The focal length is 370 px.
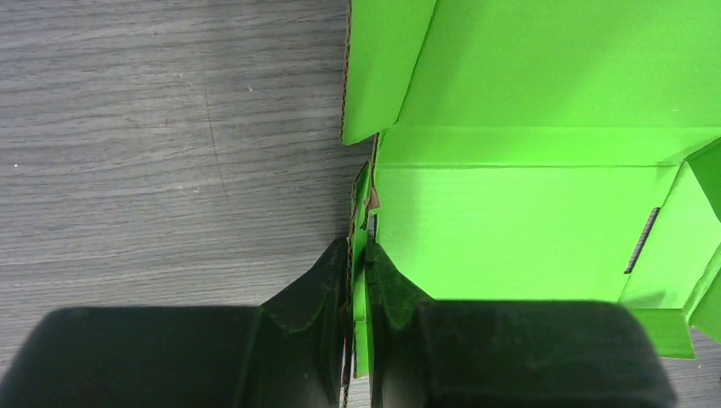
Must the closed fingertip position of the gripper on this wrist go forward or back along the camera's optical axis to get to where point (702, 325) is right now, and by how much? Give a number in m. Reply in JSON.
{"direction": "forward", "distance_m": 0.027}

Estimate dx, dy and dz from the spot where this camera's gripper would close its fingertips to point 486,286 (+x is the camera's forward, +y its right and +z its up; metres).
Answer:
(0.017, 0.060, -0.019)

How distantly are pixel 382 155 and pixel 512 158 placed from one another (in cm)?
4.9

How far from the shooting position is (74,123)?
11.8cm

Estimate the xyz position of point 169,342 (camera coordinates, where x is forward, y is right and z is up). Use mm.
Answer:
(32, -17, -12)

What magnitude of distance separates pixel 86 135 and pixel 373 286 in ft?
0.351

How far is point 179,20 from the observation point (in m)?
0.107

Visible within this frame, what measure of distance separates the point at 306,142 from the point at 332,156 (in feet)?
0.034

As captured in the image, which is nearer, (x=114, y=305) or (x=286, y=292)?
(x=286, y=292)

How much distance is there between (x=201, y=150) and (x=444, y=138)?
0.085 metres

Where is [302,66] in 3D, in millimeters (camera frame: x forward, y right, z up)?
(117, -18, 45)

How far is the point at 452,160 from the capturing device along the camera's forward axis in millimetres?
134

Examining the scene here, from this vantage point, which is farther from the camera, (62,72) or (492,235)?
(492,235)

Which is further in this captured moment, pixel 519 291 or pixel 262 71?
pixel 519 291

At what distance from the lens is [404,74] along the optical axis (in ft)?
0.367

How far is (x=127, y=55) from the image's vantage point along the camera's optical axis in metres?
0.110

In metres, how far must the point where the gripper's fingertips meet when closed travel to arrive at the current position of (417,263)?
0.028

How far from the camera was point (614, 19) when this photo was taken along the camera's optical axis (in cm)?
11.0

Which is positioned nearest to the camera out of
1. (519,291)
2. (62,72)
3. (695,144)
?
(62,72)

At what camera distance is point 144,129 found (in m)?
0.121

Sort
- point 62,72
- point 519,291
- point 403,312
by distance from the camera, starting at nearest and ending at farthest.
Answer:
point 403,312
point 62,72
point 519,291

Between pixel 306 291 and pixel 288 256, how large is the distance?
0.203 feet

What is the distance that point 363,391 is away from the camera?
19.4 centimetres

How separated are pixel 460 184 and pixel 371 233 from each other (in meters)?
0.039

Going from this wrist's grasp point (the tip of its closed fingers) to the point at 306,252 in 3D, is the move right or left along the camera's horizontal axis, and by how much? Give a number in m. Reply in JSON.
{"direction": "left", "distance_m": 0.019}

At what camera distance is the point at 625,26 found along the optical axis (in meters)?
0.112

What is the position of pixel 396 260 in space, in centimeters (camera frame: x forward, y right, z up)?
(15.4, 1.5, -2.3)
